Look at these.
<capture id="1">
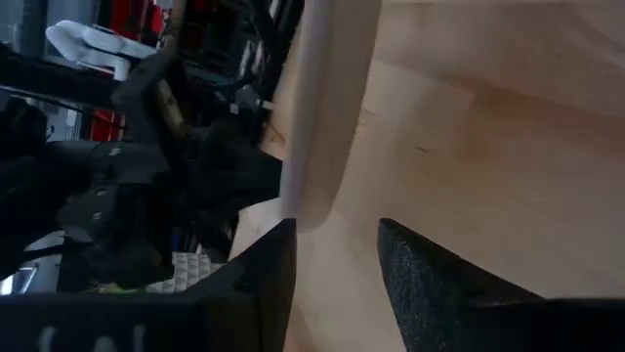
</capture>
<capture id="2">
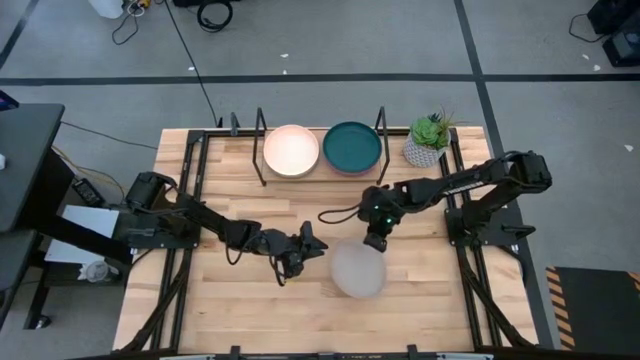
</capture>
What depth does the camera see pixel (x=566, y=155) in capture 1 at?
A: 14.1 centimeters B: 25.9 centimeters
A: 14.1 centimeters
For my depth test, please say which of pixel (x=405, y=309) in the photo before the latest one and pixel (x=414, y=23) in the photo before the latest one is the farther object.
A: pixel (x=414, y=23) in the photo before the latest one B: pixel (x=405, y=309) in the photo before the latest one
A: pixel (x=414, y=23) in the photo before the latest one
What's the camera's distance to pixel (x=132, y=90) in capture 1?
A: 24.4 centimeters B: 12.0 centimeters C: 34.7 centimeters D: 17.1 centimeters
D: 17.1 centimeters
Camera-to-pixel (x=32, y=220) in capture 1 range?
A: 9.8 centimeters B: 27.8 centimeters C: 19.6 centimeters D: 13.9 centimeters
C: 19.6 centimeters
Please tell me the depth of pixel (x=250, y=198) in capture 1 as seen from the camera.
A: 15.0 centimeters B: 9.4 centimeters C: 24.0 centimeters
C: 24.0 centimeters
